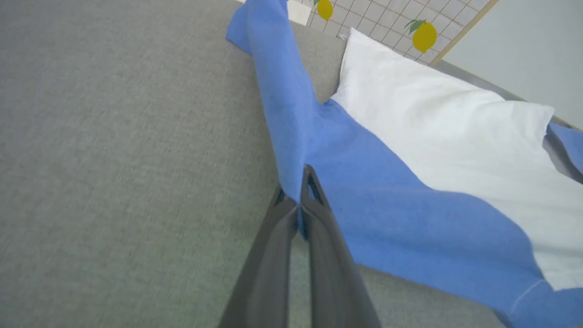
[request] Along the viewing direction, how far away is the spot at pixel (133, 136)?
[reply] 0.152 metres
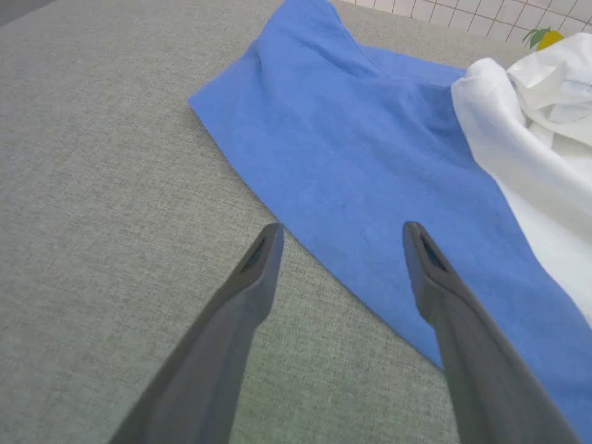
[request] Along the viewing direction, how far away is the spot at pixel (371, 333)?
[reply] 0.129 metres
